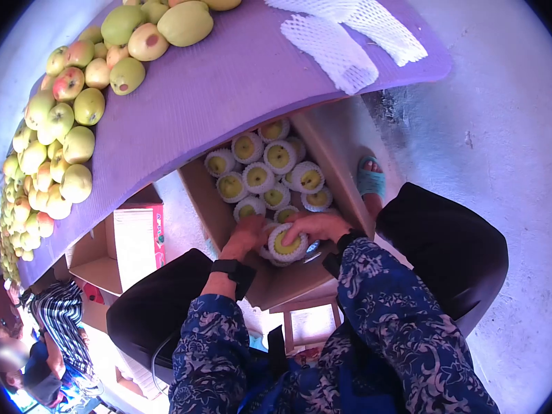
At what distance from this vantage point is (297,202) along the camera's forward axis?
2.016 ft

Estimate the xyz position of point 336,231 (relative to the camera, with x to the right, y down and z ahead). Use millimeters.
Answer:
(106, 43, 361)

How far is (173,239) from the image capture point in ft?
2.317

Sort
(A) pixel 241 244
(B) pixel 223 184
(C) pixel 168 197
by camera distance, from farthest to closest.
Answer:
(C) pixel 168 197, (B) pixel 223 184, (A) pixel 241 244

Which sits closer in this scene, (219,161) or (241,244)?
(241,244)

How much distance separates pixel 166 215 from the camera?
70.9 cm

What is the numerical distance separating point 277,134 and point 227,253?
329mm

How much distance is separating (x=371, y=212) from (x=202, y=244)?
555 millimetres

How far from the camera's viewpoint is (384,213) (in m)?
0.464

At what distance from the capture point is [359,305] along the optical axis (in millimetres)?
272

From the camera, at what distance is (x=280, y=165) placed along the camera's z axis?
51.8cm

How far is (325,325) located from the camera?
649mm

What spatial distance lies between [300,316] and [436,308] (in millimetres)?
549

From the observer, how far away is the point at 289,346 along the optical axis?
0.535 m

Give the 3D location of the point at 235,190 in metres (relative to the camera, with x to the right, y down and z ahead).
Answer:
(-0.102, -0.040, 0.522)

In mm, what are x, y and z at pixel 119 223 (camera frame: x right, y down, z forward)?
(-429, 41, 467)

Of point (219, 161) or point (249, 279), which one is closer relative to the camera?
point (249, 279)

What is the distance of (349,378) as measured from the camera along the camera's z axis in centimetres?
16.8

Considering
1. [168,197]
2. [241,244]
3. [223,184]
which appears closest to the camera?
[241,244]

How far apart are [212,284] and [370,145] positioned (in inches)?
23.06

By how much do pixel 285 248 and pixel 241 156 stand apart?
0.908ft

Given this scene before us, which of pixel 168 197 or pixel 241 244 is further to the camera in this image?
pixel 168 197

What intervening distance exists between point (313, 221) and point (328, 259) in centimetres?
7.7
